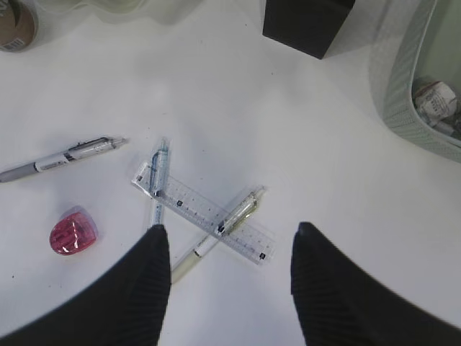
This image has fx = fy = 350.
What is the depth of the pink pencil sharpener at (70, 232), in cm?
35.9
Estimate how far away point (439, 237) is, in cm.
36.4
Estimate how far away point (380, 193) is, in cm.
37.0
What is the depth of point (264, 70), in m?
0.386
